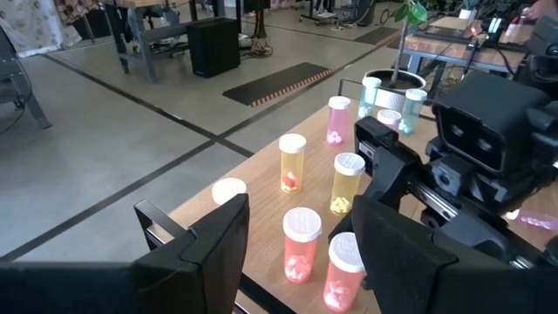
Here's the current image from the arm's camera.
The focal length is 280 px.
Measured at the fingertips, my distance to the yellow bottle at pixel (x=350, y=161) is 153 mm.
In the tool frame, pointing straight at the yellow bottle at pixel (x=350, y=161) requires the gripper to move down.
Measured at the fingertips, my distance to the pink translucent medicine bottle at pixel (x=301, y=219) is 89 mm.
